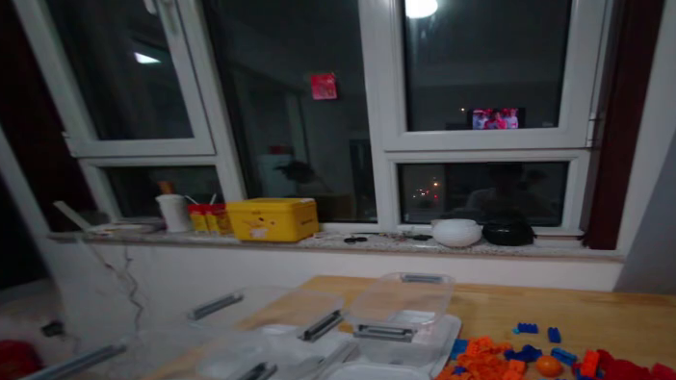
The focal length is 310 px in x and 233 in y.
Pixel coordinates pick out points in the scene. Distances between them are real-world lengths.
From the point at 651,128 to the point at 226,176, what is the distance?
1252mm

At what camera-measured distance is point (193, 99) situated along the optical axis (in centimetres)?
124.6

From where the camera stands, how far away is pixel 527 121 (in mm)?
791

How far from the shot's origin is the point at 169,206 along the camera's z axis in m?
1.272

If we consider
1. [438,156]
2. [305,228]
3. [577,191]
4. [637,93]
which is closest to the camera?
[637,93]

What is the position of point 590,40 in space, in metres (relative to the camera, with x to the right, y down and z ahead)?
(0.595, -0.490, 0.688)

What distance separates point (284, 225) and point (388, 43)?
728mm

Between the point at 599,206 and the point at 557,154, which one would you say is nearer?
the point at 599,206

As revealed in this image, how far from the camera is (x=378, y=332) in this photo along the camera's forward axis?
450 millimetres

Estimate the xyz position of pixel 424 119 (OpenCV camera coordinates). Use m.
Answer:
(0.252, -0.279, 0.938)

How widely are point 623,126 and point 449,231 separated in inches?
20.79

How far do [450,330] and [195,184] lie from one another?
3.579ft

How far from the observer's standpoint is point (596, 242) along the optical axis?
614 mm

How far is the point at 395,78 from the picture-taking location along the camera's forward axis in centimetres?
93.3

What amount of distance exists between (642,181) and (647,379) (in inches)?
21.44

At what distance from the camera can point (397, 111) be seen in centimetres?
94.0

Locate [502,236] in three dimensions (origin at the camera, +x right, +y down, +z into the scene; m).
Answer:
(0.419, 0.153, 0.725)

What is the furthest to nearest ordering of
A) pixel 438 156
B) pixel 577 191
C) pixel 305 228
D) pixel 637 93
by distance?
1. pixel 305 228
2. pixel 438 156
3. pixel 577 191
4. pixel 637 93

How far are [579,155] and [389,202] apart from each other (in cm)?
58.6

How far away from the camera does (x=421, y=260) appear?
81.0 cm

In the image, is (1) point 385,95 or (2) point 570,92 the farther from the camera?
(1) point 385,95

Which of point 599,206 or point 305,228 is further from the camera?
point 305,228

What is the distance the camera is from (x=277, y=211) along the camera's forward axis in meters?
1.012
